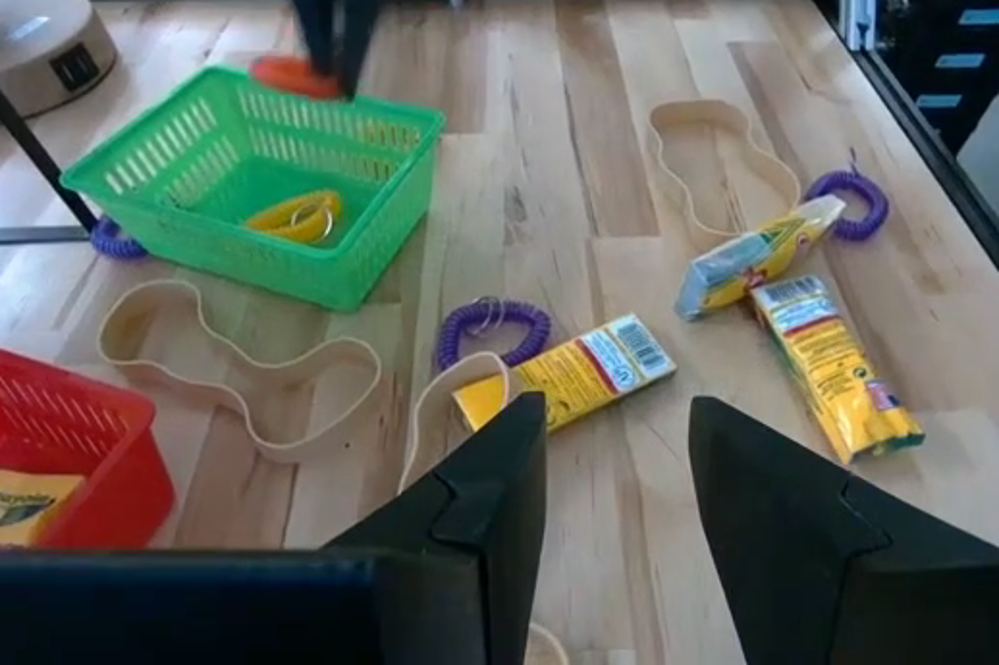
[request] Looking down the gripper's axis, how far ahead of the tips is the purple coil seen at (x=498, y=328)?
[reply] Around 194 mm to go.
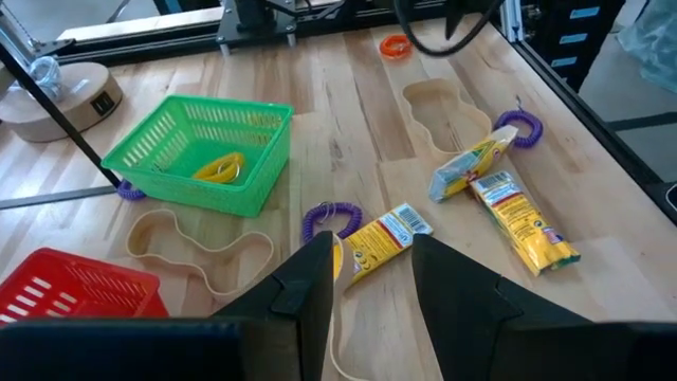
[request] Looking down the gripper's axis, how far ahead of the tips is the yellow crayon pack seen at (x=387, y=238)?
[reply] Around 153 mm to go.
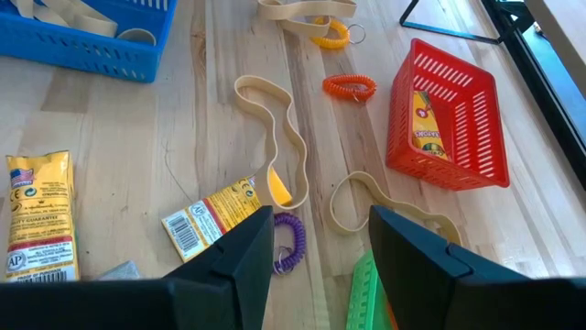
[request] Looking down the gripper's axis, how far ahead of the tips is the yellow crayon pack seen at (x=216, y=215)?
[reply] Around 100 mm to go.
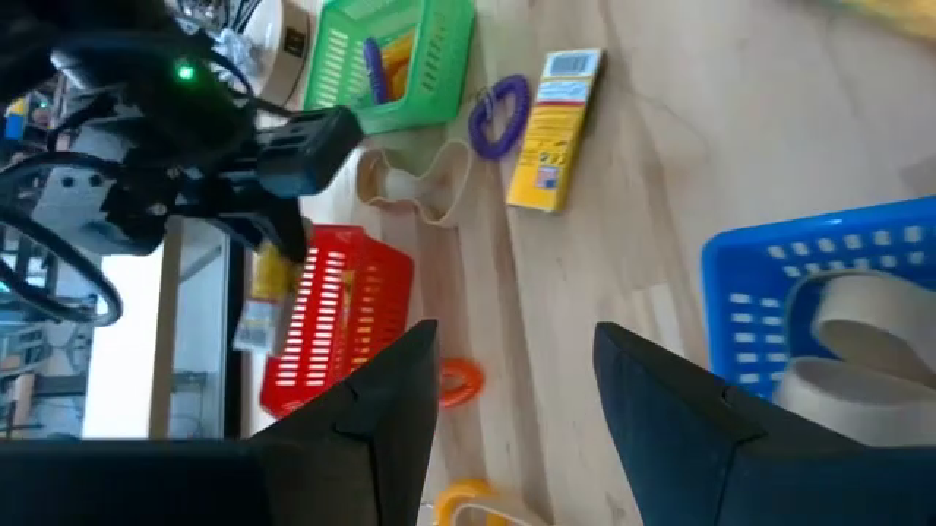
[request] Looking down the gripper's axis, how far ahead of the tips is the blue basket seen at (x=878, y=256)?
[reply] Around 52 mm to go.
